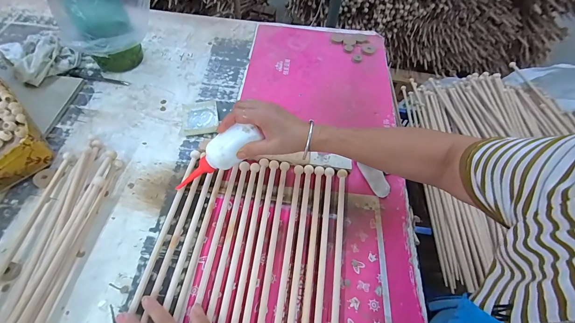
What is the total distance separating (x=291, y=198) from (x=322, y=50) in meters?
0.441

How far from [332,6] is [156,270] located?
1.381 meters

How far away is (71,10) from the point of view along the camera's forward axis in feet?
1.746

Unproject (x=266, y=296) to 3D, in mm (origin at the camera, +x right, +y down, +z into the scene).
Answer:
(-31, 201, 425)

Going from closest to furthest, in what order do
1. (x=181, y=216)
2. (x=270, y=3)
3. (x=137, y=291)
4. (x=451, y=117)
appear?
1. (x=137, y=291)
2. (x=181, y=216)
3. (x=451, y=117)
4. (x=270, y=3)

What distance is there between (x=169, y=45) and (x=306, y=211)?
56.2 centimetres

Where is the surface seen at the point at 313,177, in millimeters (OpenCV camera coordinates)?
(49, 30, 535)

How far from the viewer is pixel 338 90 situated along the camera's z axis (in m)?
0.677

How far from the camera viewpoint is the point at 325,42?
770 millimetres

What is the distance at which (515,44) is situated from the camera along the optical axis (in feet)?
4.496

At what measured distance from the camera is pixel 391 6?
1285 mm

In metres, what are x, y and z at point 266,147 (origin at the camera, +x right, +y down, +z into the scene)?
(-0.033, -0.022, 0.446)

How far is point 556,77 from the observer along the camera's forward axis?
1.067 meters

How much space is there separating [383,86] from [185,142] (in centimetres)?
47.5

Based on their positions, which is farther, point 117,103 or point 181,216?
point 117,103

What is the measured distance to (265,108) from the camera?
1.453 feet

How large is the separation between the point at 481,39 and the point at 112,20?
1534 millimetres

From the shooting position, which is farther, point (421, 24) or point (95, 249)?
point (421, 24)

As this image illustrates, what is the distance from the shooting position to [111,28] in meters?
0.603

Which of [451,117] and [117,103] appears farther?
[451,117]

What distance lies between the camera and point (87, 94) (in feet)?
2.046

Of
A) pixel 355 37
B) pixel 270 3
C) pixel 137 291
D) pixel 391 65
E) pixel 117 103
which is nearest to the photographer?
pixel 137 291

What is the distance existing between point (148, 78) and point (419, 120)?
84.8 cm
